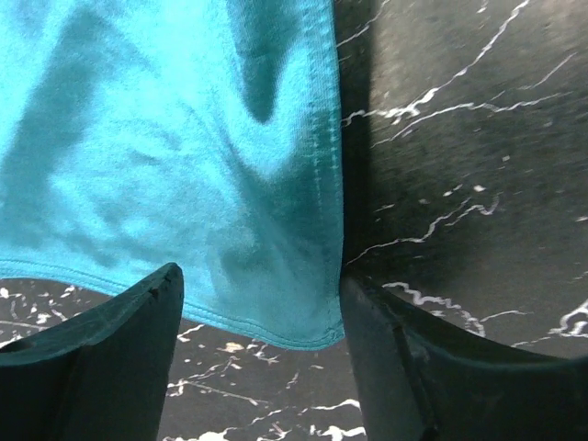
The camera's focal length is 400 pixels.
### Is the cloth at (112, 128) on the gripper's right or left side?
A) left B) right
A) left

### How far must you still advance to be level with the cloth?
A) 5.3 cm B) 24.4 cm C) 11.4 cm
A) 5.3 cm

